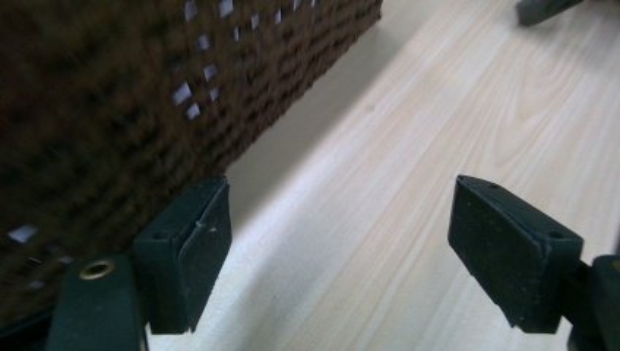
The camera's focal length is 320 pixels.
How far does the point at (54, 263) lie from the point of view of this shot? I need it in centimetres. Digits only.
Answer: 10.2
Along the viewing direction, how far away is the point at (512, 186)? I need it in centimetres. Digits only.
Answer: 18.2
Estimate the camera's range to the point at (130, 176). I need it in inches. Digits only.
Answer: 4.3
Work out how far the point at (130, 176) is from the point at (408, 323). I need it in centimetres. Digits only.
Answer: 13.1
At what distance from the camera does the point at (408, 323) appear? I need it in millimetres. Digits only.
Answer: 144
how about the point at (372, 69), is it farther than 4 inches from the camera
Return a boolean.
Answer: true
